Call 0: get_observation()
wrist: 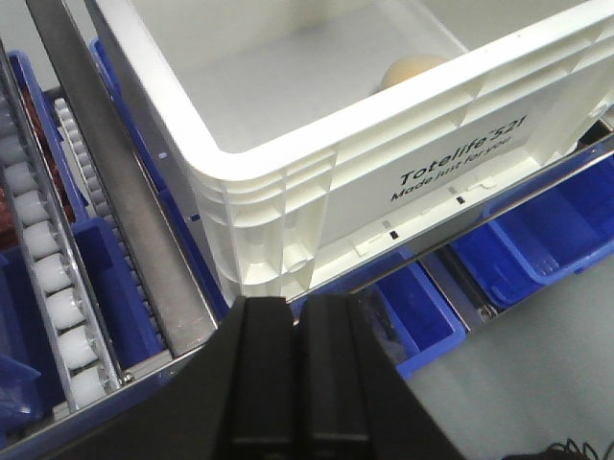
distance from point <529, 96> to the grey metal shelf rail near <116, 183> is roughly 0.32 m
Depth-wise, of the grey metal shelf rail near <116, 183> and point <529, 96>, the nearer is point <529, 96>.
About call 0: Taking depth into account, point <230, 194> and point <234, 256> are 0.07 m apart.
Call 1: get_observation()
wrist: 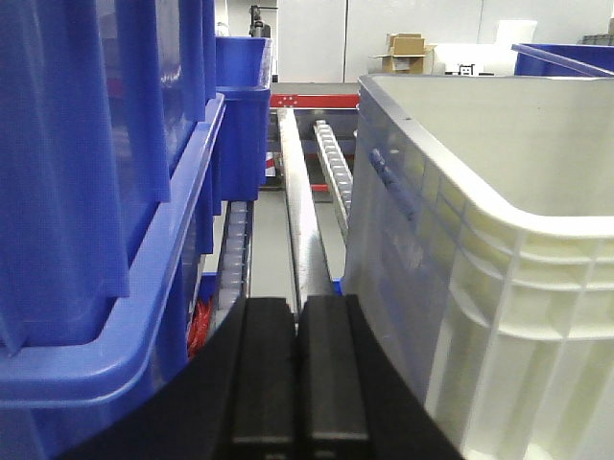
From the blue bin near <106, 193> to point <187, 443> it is 0.15 m.
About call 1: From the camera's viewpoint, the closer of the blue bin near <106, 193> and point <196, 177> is the blue bin near <106, 193>.
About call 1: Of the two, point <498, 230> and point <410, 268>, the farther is point <410, 268>.
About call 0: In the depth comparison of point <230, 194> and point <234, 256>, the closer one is point <230, 194>.
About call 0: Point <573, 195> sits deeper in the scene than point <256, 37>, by 0.47 m.
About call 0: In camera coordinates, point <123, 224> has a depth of 0.39 m.
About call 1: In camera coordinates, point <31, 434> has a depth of 0.20 m.
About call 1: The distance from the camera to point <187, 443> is 0.07 m.
